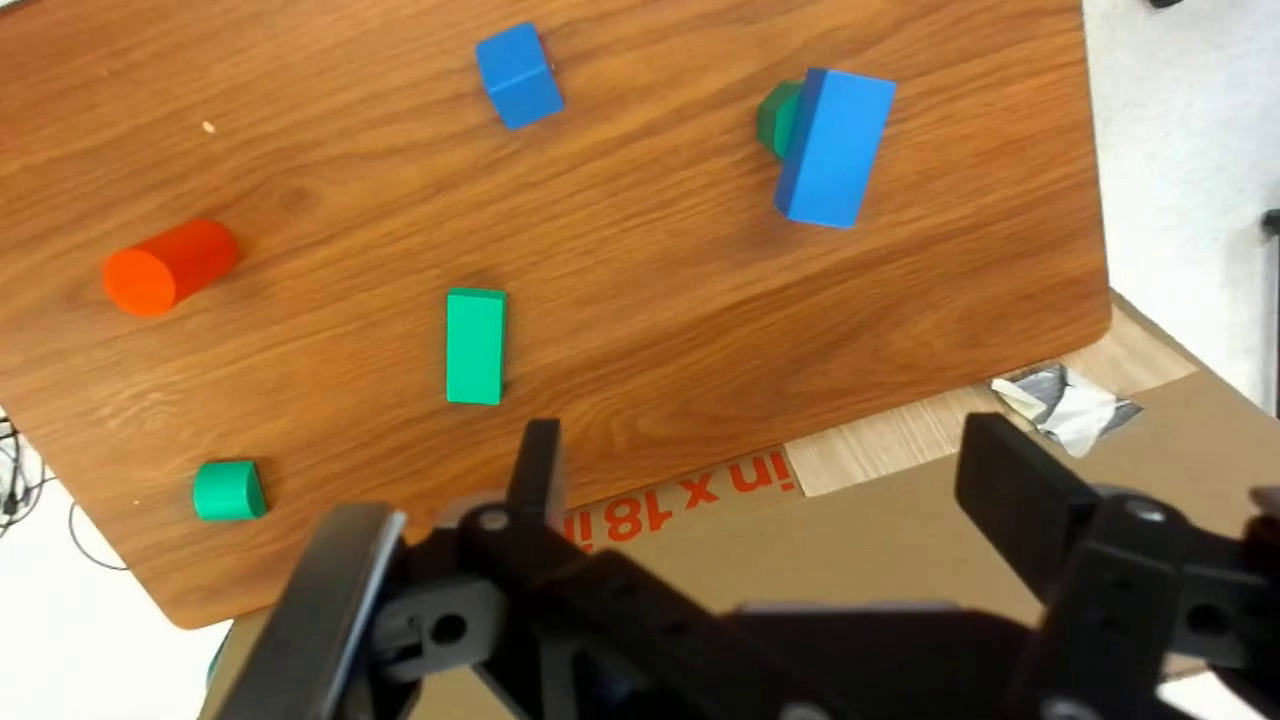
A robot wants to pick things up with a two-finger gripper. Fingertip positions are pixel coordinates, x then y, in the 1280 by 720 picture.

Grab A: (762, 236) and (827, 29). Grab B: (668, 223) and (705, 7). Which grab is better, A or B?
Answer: A

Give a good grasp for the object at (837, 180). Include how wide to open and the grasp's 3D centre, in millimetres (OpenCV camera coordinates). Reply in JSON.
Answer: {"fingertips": [[775, 221], [839, 54]], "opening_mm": 73, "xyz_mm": [71, -96, 316]}

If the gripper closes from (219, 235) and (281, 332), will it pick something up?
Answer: No

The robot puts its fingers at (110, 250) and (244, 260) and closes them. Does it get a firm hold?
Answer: Yes

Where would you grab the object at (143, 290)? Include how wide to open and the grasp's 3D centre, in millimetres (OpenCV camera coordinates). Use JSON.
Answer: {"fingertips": [[143, 213], [214, 311]], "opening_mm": 51, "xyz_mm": [-216, -47, 344]}

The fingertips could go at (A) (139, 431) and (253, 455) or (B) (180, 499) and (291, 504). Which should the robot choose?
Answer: B

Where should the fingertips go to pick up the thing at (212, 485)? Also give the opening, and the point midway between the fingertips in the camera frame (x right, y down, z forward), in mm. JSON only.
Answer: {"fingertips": [[183, 488], [280, 487]], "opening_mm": 54, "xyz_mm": [-233, 71, 418]}

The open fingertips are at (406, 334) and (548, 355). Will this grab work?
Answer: Yes

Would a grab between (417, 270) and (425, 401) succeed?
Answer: No

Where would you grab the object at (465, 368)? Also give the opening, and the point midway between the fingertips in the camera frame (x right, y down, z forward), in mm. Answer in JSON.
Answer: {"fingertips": [[431, 339], [526, 343]], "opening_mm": 50, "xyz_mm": [-86, -11, 389]}

